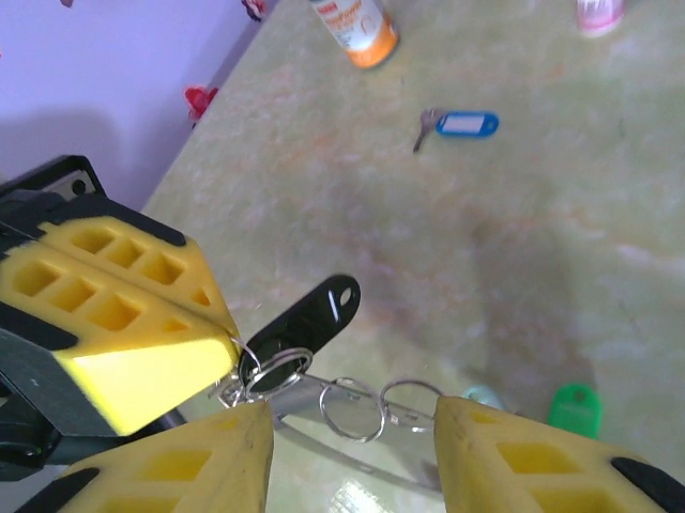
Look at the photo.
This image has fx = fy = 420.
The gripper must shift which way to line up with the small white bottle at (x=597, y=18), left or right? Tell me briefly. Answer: Looks like right.
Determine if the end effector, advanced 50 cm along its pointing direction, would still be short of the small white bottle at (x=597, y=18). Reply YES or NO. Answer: NO
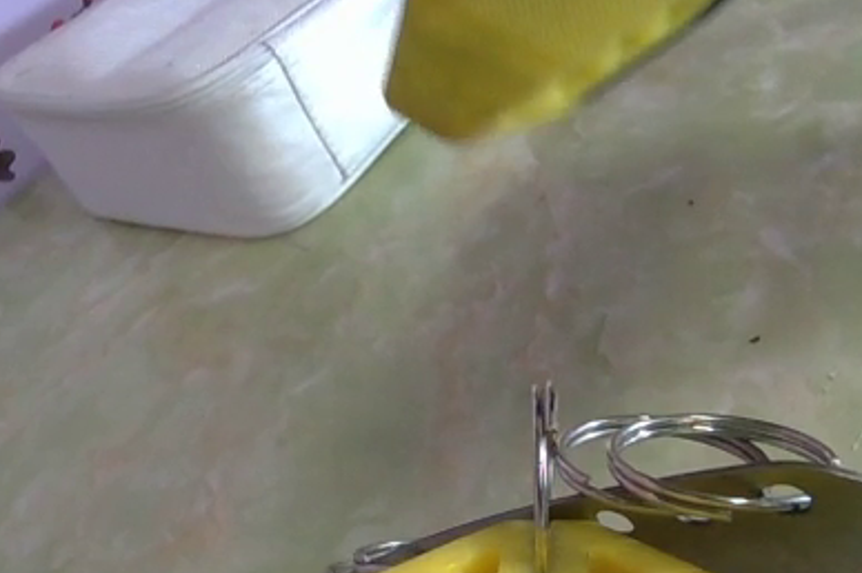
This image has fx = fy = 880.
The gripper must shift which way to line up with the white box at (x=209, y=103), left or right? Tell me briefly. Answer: Looks like left.
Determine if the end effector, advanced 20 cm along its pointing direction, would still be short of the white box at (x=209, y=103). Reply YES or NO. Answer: YES
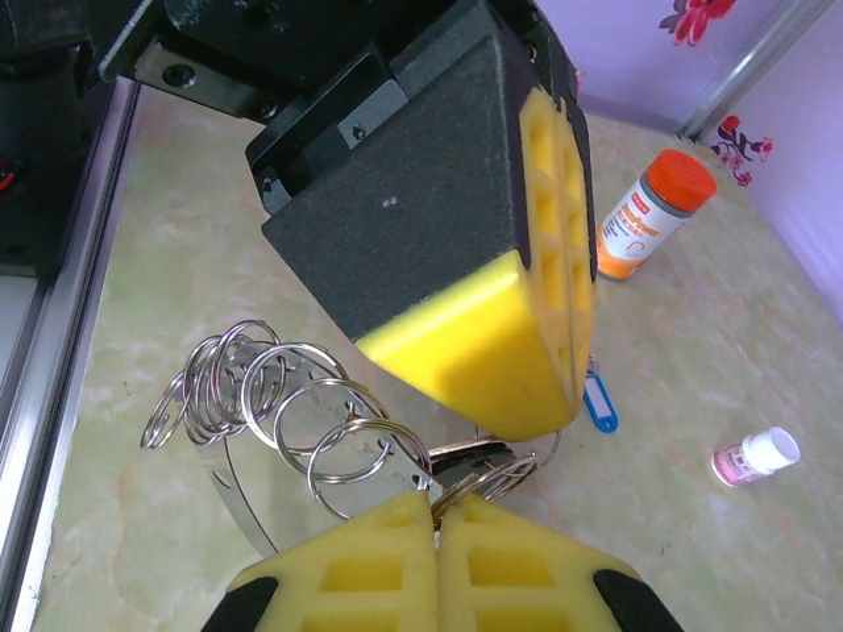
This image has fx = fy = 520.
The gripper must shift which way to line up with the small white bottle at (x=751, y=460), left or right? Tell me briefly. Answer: Looks like right.
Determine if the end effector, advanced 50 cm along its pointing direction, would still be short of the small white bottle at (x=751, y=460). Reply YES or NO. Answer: NO
